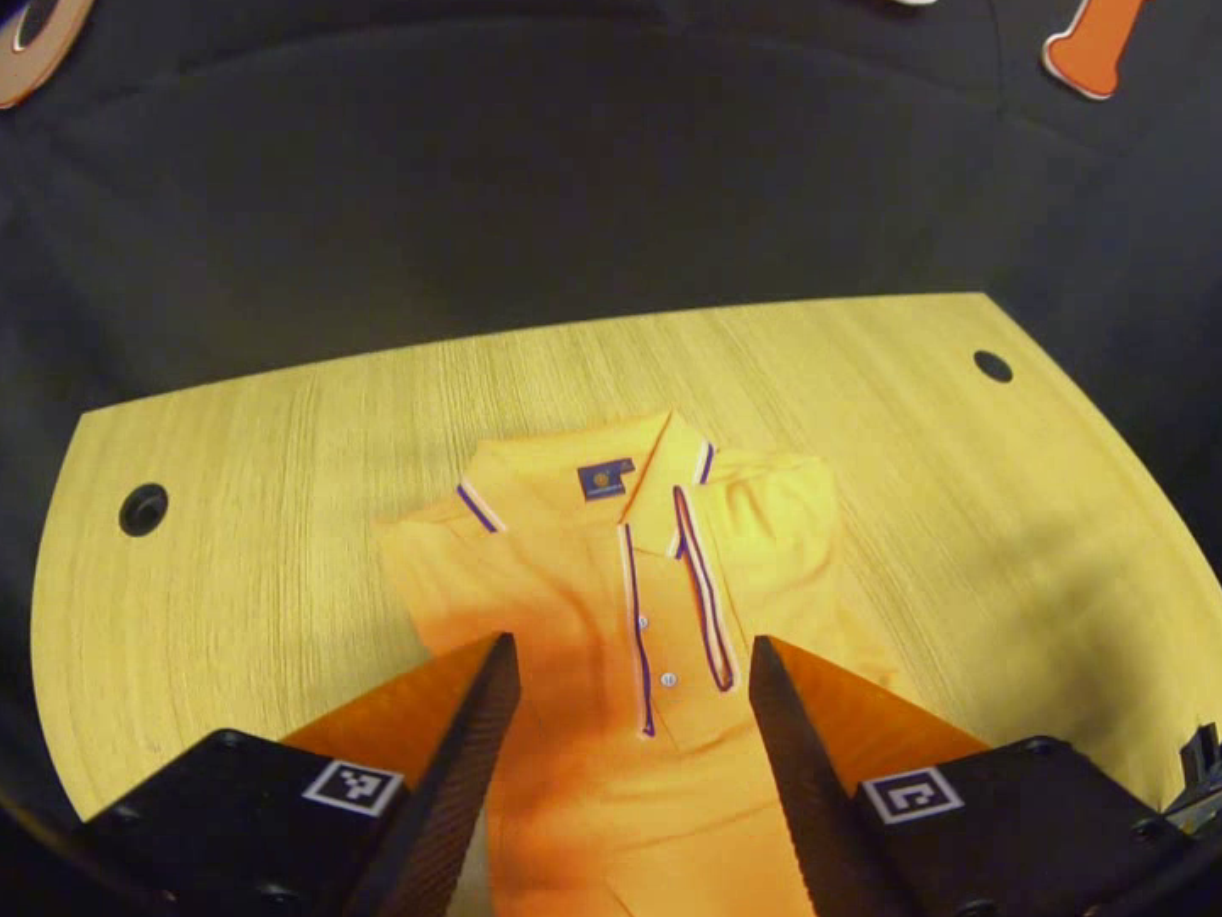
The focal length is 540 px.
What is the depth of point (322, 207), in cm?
30.4
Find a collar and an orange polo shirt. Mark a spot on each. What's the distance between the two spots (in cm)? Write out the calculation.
Collar: at (524, 489), depth ≈ 36.6 cm
Orange polo shirt: at (629, 544), depth ≈ 33.9 cm
Gap in the image plane ≈ 8.2 cm
Depth gap = 36.6 − 33.9 = 2.7 cm
Straight-line distance = √(gap in the image plane² + depth gap²) = √(8.2² + 2.7²) = 8.6 cm
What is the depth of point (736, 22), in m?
0.25
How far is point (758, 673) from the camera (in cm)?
13.7
